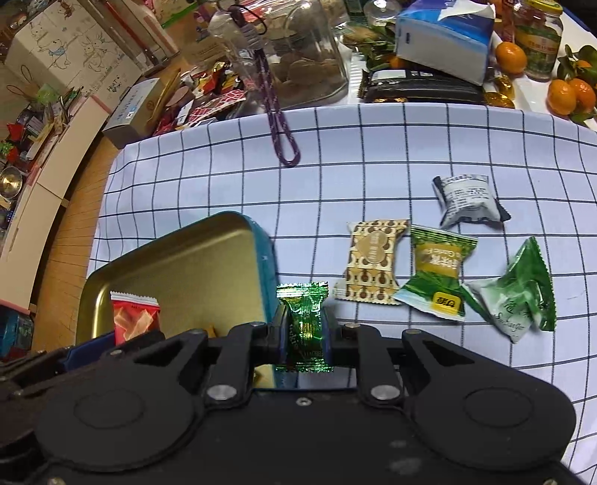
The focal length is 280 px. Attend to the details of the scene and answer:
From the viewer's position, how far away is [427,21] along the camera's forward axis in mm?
191

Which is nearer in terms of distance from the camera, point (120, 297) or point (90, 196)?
point (120, 297)

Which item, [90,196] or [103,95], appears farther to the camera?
[103,95]

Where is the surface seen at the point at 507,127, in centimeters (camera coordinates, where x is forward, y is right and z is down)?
(19.7, 19.3, -11.2)

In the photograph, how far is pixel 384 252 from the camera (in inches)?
7.96

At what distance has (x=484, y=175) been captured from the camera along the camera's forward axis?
0.214 metres

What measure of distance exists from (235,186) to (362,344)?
0.802 ft

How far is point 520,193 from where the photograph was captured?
195mm

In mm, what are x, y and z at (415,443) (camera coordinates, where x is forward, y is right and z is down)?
(39, 21, 37)

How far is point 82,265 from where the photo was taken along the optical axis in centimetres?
94.7

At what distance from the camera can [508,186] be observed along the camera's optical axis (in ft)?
0.660

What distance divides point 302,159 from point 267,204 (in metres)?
0.057

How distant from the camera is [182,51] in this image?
0.430 meters

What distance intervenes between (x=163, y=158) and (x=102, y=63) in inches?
91.01

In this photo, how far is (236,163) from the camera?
11.26 inches

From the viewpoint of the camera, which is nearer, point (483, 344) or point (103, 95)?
point (483, 344)

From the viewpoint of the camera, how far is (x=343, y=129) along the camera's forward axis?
0.808 feet

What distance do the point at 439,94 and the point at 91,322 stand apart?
1.754 ft

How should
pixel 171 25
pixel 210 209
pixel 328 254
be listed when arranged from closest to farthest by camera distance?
pixel 328 254, pixel 210 209, pixel 171 25

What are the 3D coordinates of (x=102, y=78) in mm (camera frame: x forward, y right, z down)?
(1486, -1638, -1340)

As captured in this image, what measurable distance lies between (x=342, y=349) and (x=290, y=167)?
0.215m

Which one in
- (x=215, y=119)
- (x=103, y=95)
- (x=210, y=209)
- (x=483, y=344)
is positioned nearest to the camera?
(x=483, y=344)

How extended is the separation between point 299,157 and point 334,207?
2.48 inches
